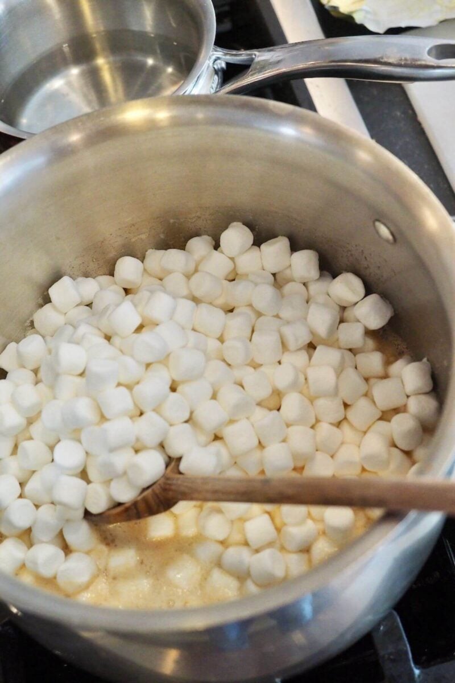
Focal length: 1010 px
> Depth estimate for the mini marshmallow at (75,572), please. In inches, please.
~12.1 inches
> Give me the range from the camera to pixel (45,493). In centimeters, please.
~31.8 centimeters
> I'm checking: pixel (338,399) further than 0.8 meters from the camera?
no
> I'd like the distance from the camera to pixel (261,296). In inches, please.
~13.7 inches
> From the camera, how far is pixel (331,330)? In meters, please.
~0.342 meters
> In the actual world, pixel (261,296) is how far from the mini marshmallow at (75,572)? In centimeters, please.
~11.1 centimeters
